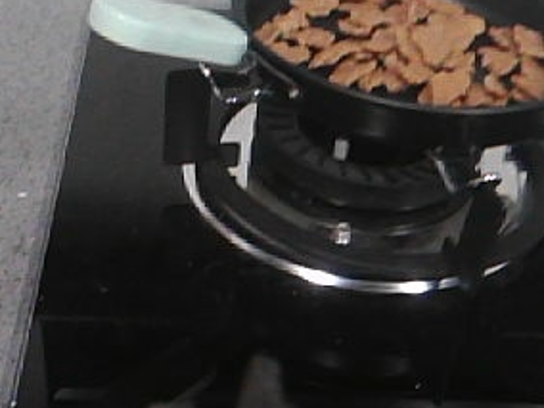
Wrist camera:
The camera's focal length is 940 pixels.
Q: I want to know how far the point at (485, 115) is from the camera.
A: 36.7 cm.
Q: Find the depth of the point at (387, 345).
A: 38.2 cm.
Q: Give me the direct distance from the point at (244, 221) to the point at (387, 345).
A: 8.5 cm.
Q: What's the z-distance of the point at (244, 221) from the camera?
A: 41.6 cm.
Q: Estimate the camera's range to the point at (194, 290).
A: 39.7 cm.
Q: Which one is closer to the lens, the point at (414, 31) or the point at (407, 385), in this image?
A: The point at (407, 385).
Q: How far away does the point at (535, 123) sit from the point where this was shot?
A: 38.1 cm.
